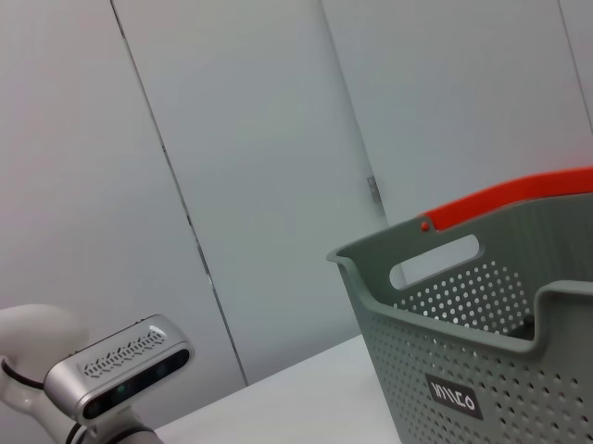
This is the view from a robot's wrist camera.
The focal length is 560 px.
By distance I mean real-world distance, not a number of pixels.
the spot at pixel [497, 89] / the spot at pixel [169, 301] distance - 0.553 m
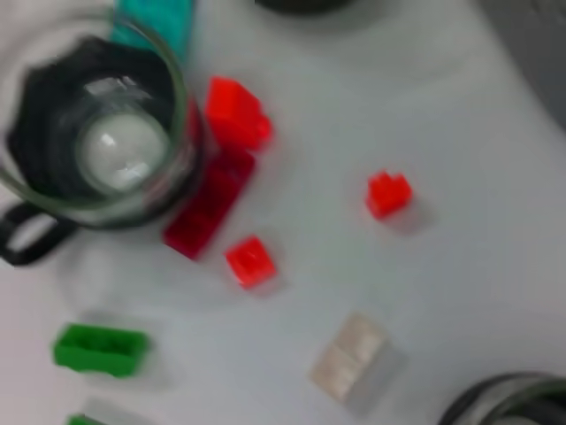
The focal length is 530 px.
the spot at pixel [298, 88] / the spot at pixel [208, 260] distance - 0.089 m
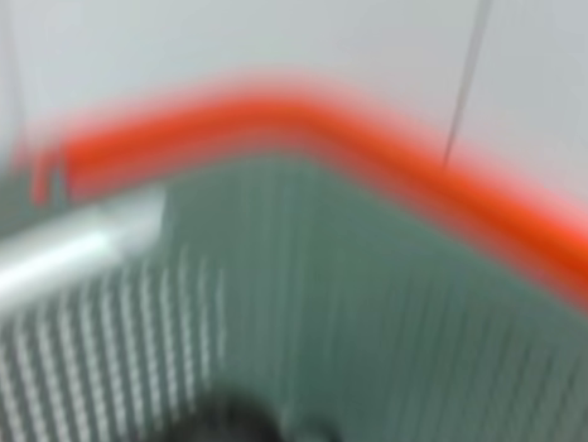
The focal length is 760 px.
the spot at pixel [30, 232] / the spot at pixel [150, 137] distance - 0.065 m
